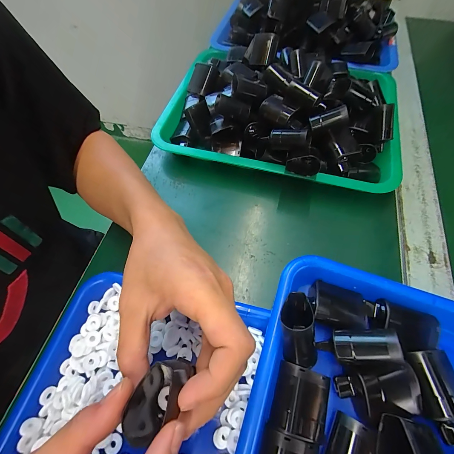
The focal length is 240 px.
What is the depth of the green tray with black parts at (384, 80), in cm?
35.6
